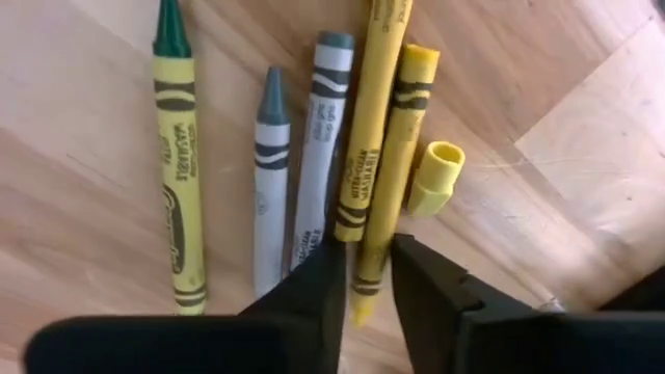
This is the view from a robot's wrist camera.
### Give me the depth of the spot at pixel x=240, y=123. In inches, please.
The camera is 3.4 in from the spot at pixel x=240, y=123.

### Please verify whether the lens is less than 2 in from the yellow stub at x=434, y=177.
no

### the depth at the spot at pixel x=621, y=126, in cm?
9.8 cm.

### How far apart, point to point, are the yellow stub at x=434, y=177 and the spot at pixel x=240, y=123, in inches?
About 2.1 in, straight-line.

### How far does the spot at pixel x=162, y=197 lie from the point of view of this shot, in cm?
About 9.3 cm.

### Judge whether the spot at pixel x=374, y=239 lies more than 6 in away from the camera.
no

